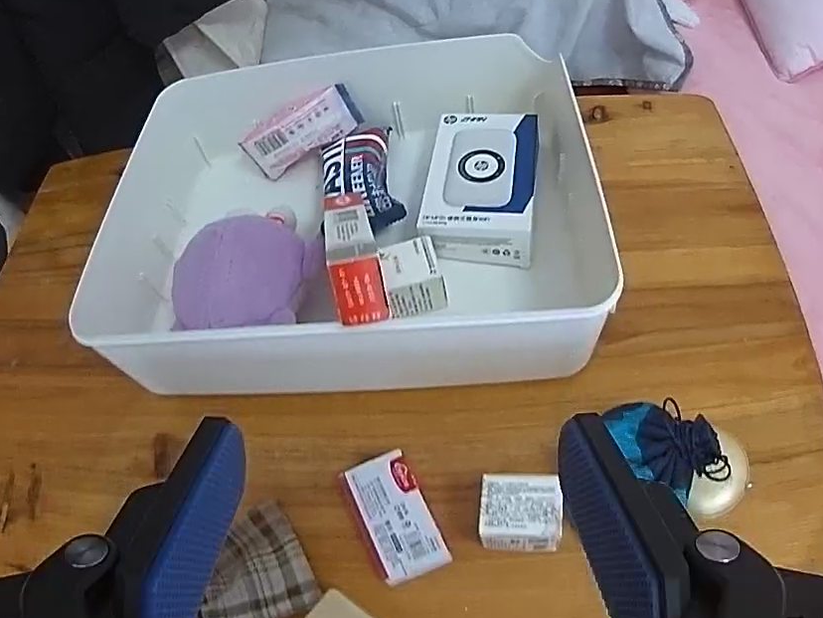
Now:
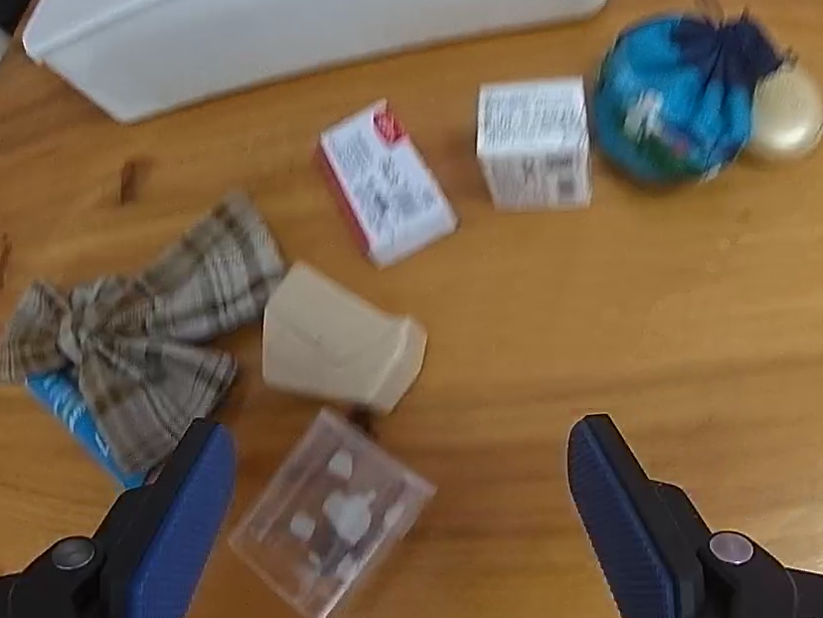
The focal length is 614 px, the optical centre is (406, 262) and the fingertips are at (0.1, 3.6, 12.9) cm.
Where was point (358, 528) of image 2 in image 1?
out of view
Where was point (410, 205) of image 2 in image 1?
[419, 547]
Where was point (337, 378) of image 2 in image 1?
out of view
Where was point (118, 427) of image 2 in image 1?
out of view
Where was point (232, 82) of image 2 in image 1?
[259, 390]
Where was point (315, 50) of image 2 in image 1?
[338, 383]
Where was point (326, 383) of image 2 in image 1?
out of view
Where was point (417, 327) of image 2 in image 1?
out of view
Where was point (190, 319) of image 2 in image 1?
[238, 612]
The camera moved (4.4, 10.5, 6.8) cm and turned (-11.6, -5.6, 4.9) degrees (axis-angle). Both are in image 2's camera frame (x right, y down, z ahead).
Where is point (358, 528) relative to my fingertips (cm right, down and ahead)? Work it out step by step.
Same point in image 1: out of view, so can't triangulate
Estimated depth ≈ 20.5 cm
Right of the camera ≈ -1.7 cm
Down from the camera ≈ 9.5 cm
From the fingertips = (right, down, depth) - fingertips = (-1.7, 9.5, 20.5) - (0.1, 3.6, 12.9) = (-1.8, 5.9, 7.6) cm
Would the fingertips close on that exact spot? no
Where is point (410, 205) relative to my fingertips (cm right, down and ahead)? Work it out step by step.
Same point in image 1: (419, 547)
Lens distortion: too large to triangulate
Estimated depth ≈ 24.1 cm
Right of the camera = (x - centre x) * depth / focal length = (410 - 406) * 24.1 / 614 = 0.2 cm
Down from the camera = (y - centre y) * depth / focal length = (205 - 262) * 24.1 / 614 = -2.2 cm
From the fingertips = (right, down, depth) - fingertips = (0.2, -2.2, 24.1) - (0.1, 3.6, 12.9) = (0.1, -5.8, 11.2) cm
Would the fingertips close on that exact spot? no
